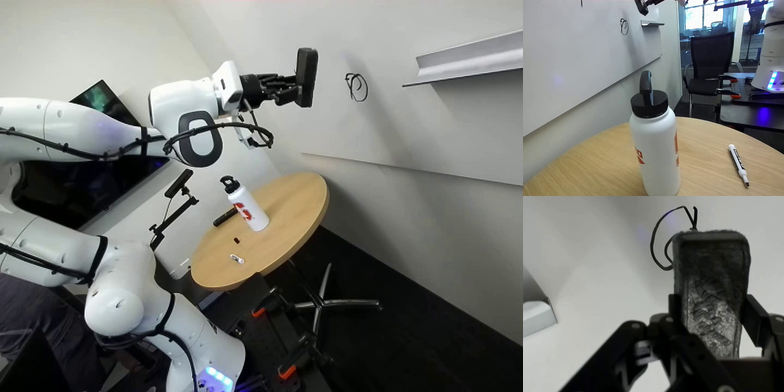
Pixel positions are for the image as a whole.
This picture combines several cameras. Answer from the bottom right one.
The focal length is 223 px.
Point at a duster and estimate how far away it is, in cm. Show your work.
Pixel: (711, 290)
Edges: (674, 294), (746, 294)
Span in pixels = 746 − 674 = 72 px
Real span ≈ 4.9 cm
Distance = focal length × real span / span in pixels = 223 × 4.9 / 72 = 15.2 cm
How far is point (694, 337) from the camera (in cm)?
10.1
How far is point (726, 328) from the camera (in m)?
0.156
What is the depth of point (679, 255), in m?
0.142
